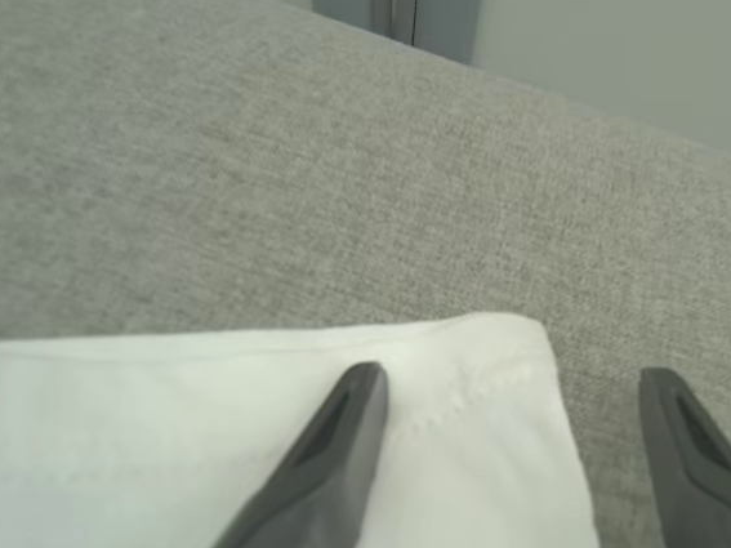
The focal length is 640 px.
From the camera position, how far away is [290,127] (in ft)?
0.48

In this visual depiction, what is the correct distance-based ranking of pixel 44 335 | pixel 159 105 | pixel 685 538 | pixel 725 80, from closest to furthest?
pixel 685 538 < pixel 44 335 < pixel 159 105 < pixel 725 80

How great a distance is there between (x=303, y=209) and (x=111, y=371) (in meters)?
0.05

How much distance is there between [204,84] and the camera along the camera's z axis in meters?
0.15

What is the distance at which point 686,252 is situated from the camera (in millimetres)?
128

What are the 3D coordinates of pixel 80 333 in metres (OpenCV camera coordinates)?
(-0.045, 0.010, 0.110)

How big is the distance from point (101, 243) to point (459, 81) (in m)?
0.09

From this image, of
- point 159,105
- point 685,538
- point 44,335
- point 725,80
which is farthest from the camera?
point 725,80

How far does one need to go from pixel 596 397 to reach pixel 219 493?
0.06 m

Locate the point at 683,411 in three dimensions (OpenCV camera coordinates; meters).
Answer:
(0.047, 0.020, 0.087)

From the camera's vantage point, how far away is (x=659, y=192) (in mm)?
139

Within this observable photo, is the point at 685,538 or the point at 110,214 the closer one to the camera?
the point at 685,538

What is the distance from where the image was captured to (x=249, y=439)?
9.7 cm

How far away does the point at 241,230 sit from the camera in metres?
0.13

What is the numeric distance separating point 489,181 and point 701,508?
85 millimetres

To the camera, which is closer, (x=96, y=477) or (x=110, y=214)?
(x=96, y=477)

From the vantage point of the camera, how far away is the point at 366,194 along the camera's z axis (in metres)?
0.14

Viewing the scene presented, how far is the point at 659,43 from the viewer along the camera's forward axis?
0.39m

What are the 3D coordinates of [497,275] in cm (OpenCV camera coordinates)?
(2.5, 0.0, 12.3)

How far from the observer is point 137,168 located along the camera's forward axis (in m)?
0.14

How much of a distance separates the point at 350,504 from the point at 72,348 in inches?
2.13

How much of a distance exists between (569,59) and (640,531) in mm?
391

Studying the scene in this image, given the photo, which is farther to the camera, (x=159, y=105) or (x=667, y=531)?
(x=159, y=105)
